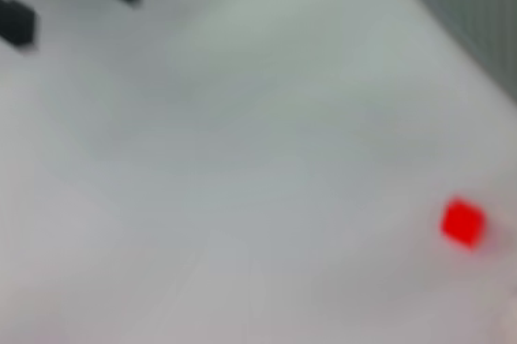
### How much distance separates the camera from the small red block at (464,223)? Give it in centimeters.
approximately 38.9cm

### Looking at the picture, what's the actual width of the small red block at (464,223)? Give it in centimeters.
approximately 2.0cm

